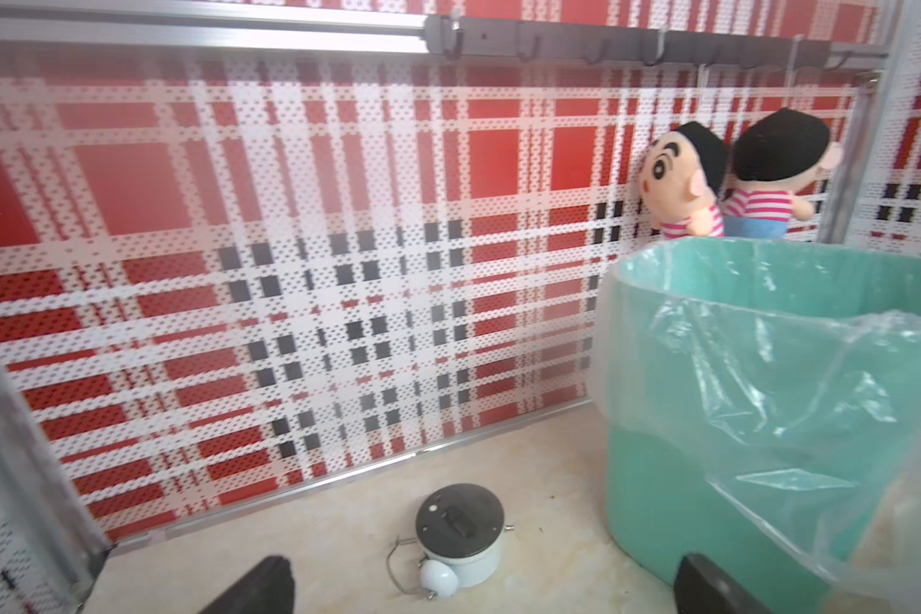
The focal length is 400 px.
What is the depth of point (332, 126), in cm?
40.9
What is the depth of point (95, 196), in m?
0.35
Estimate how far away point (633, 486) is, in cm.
35.7
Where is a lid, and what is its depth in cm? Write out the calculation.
Position in the image: (460, 515)
Edges: (416, 521), (503, 521)
Span in the image = 503 - 416 = 87 px
Actual span: about 8.6 cm
Depth = focal length * actual span / span in the image = 400 * 8.6 / 87 = 39.5 cm
